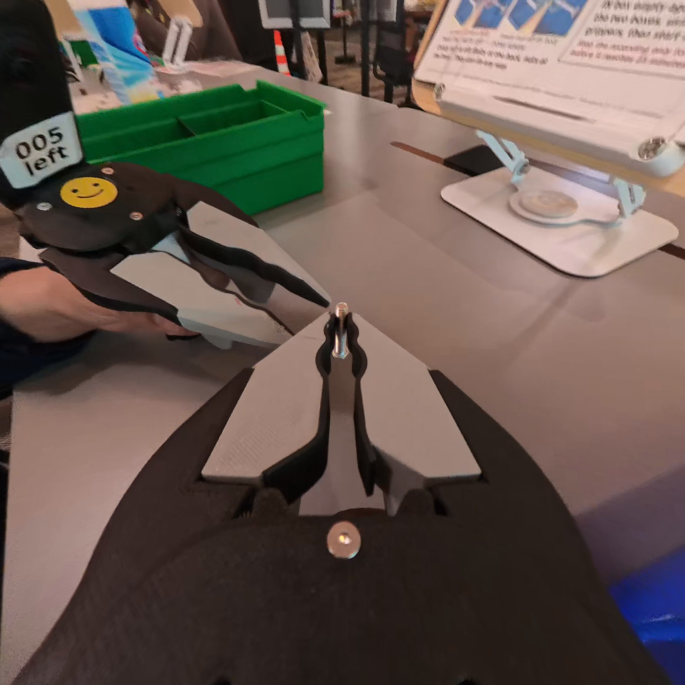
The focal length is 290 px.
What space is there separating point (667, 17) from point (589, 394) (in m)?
0.246

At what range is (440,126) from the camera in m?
0.574

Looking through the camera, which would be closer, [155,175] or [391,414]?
[391,414]

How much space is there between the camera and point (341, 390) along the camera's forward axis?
0.724ft

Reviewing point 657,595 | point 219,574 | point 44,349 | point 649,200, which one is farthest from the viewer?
point 649,200

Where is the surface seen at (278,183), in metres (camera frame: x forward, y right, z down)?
(0.380, -0.084, -0.210)

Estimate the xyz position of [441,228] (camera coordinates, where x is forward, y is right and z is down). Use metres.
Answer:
(0.349, 0.120, -0.138)

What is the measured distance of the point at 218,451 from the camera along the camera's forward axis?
0.069 metres

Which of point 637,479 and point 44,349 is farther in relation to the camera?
point 44,349

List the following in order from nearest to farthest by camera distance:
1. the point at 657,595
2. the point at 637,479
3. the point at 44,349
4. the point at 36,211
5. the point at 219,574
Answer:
the point at 219,574
the point at 657,595
the point at 36,211
the point at 637,479
the point at 44,349

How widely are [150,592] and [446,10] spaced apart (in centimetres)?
46.7

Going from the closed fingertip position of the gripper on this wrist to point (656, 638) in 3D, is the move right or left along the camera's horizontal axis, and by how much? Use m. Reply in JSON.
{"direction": "right", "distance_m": 0.084}

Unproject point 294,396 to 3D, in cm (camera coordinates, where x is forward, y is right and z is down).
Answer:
(8.5, -1.4, 1.6)

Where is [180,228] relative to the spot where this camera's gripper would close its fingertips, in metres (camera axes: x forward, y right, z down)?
(0.018, -0.095, -0.053)

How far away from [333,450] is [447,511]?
14.3cm

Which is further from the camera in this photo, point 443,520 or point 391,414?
point 391,414

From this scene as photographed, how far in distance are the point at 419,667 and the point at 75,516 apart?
9.20 inches

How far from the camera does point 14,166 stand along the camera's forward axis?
13.6 cm

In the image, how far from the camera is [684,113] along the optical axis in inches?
6.92

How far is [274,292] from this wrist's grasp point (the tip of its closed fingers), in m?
0.162

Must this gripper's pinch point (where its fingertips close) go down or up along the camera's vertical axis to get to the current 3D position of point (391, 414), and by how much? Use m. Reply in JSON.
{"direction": "down", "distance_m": 0.034}

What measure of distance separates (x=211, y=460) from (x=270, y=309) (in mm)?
226

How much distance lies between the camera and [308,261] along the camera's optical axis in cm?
32.4

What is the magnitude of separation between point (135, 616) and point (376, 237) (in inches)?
13.92

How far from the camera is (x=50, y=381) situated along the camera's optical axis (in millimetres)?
242

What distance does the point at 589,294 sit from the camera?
0.268 m

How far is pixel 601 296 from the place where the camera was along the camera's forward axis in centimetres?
26.5
